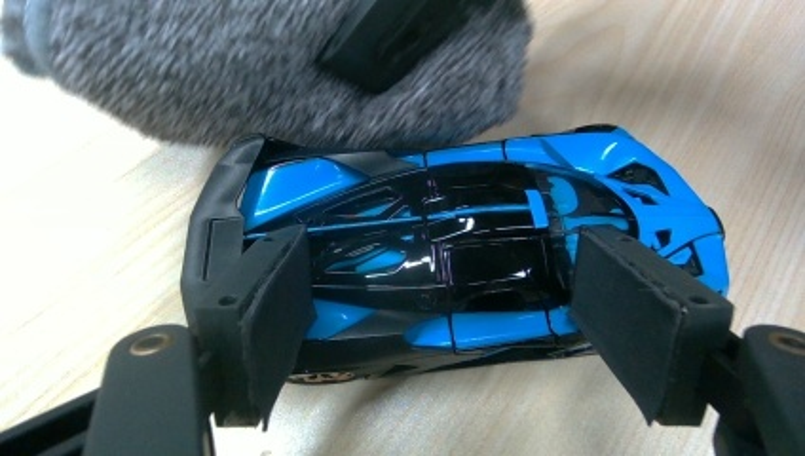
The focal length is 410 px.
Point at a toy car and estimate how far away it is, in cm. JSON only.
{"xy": [445, 225], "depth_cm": 11.4}
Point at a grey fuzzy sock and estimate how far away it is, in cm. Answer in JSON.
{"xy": [196, 69], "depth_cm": 10.9}
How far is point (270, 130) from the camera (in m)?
0.124
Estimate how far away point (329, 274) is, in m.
0.099
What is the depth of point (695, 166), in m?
0.156
